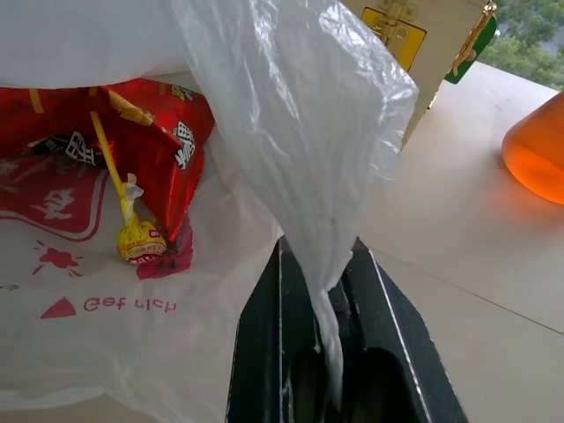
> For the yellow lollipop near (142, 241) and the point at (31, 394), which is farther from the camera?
Of the yellow lollipop near (142, 241) and the point at (31, 394), the one farther from the camera is the yellow lollipop near (142, 241).
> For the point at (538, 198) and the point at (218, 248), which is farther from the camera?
Of the point at (538, 198) and the point at (218, 248), the one farther from the camera is the point at (538, 198).
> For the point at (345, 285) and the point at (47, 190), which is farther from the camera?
Of the point at (345, 285) and the point at (47, 190), the one farther from the camera is the point at (47, 190).
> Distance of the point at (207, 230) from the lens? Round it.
Judging by eye, the point at (207, 230) is 20 cm from the camera.
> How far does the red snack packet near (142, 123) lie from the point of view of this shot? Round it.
Relative to the camera, the red snack packet near (142, 123) sits at a depth of 18 cm.
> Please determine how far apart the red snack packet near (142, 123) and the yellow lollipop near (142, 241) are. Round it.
In the real scene, the red snack packet near (142, 123) and the yellow lollipop near (142, 241) are separated by 6 cm, point to point.
